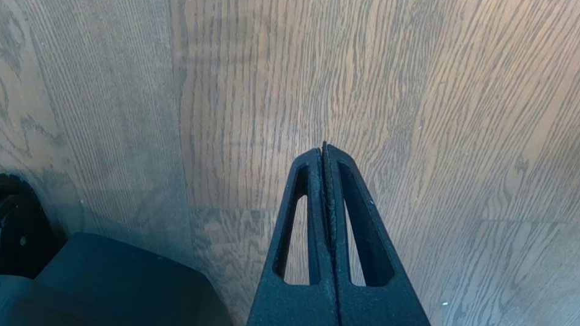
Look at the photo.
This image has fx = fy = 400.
camera depth of the point at x=579, y=148: 452 millimetres
the point at x=443, y=102 depth (from camera): 418 millimetres
lens-to-point at x=500, y=28 distance: 374 millimetres
camera range to the point at x=320, y=84: 403 millimetres
distance from camera to the point at x=53, y=93: 403 millimetres
camera-nearest of the point at x=277, y=22 and the point at x=184, y=121: the point at x=277, y=22
